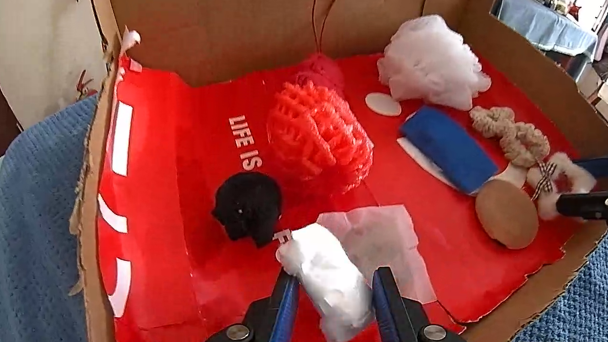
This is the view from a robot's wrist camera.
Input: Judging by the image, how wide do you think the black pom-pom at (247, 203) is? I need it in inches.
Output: About 1.3 in, judging by the image.
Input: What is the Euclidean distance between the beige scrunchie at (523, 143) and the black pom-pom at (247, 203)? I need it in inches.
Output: My estimate is 8.7 in.
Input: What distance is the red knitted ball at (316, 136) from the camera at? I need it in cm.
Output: It's 12.8 cm away.
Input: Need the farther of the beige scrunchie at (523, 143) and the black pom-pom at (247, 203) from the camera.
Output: The beige scrunchie, I'd say.
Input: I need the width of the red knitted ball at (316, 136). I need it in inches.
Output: That'd be about 1.7 in.
